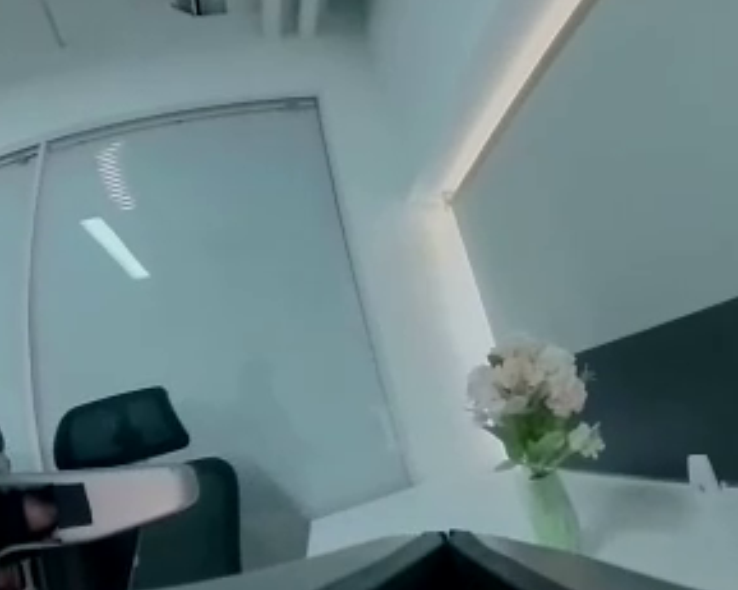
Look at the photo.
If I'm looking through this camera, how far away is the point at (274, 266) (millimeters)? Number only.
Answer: 1365
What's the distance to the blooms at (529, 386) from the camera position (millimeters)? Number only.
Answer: 332
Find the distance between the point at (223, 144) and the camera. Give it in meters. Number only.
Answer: 1.514
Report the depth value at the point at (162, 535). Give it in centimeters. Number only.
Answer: 77.7
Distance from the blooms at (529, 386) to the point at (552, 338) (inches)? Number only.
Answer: 27.0
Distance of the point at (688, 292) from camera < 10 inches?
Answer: No.
